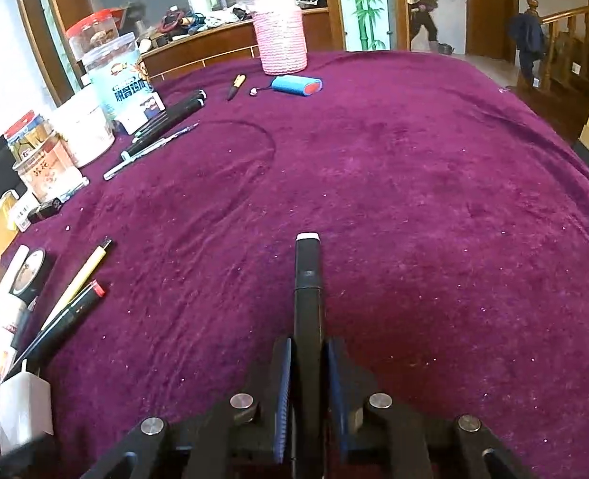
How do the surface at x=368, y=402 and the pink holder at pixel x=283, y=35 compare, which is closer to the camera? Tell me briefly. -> The surface at x=368, y=402, I think.
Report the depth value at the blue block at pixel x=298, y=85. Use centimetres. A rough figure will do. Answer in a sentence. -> The blue block at pixel x=298, y=85 sits about 35 centimeters away.
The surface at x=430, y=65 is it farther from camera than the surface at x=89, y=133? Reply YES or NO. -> YES
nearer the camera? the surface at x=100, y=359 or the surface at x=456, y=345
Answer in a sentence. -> The surface at x=456, y=345 is closer to the camera.
